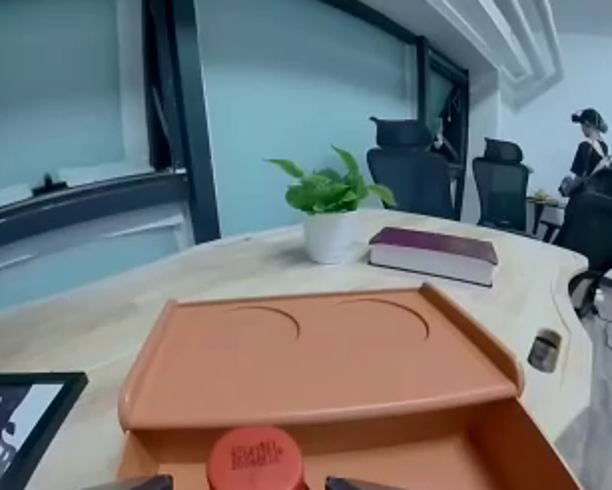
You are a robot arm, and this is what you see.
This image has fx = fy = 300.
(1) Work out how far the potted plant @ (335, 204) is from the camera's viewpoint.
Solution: Around 54.6 cm.
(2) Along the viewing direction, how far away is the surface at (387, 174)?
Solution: Around 141.8 cm.
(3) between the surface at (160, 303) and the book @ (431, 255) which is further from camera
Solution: The book @ (431, 255).
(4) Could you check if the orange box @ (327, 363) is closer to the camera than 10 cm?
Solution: No.
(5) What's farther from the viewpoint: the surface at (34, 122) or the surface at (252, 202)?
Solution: The surface at (252, 202).
